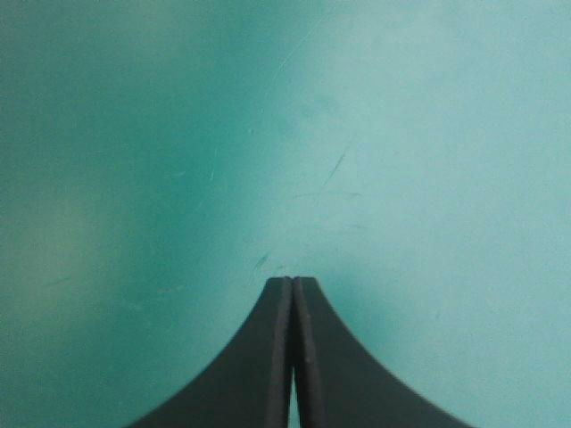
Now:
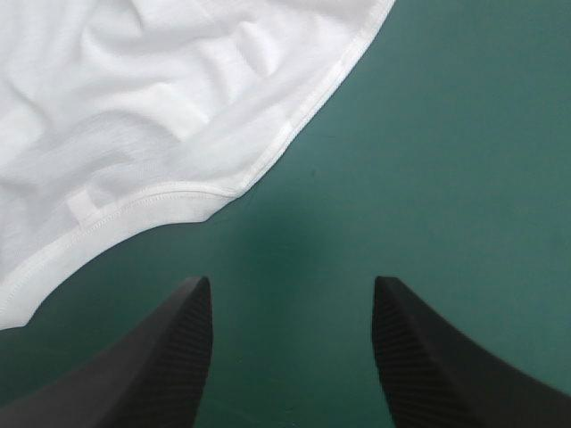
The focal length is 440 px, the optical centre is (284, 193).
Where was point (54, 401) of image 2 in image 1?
on the gripper
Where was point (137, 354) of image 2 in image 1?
on the gripper
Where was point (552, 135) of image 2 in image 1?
out of view
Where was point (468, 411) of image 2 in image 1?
on the gripper
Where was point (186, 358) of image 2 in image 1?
on the gripper
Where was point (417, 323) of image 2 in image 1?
on the gripper
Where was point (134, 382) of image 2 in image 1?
on the gripper
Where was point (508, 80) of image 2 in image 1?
out of view
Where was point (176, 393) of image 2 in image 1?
on the gripper
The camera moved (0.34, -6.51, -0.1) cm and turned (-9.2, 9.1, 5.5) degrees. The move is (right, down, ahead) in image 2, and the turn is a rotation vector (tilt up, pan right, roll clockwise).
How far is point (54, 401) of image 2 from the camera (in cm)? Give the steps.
Same point in image 1: it moves with the camera, so can't triangulate
Estimated depth ≈ 6.6 cm
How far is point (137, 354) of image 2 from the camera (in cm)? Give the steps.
Same point in image 1: it moves with the camera, so can't triangulate
Estimated depth ≈ 8.1 cm
